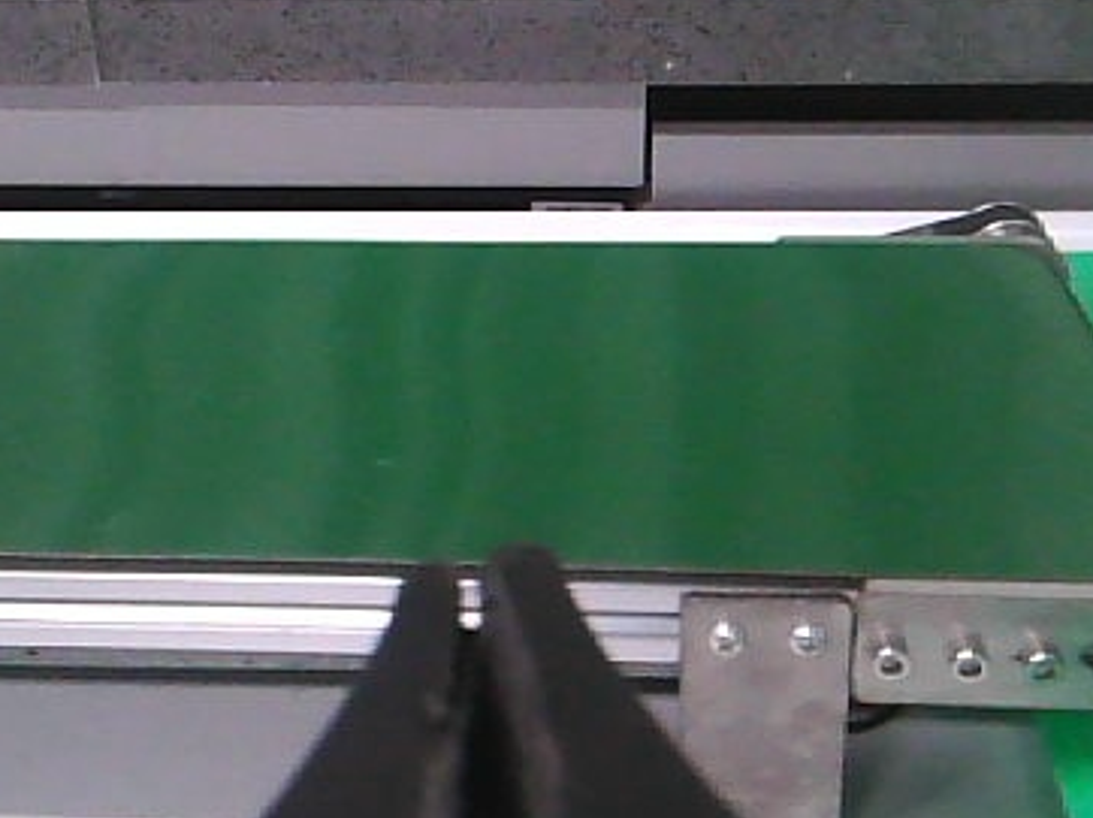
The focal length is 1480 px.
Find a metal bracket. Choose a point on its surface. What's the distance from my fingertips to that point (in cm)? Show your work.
Where the fingertips would meet: pixel (503, 671), depth ≈ 11.7 cm
Metal bracket: pixel (765, 659), depth ≈ 29.7 cm
Ahead = object depth − fingertip depth = 29.7 − 11.7 = 18.0 cm
Right of the fingertips ≈ 5.7 cm
Down from the fingertips ≈ 4.7 cm
Distance = √(ahead² + right² + down²) = √(18.0² + 5.7² + 4.7²) = 19.5 cm
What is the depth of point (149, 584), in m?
0.304
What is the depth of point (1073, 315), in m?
0.385
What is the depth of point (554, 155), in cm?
61.5
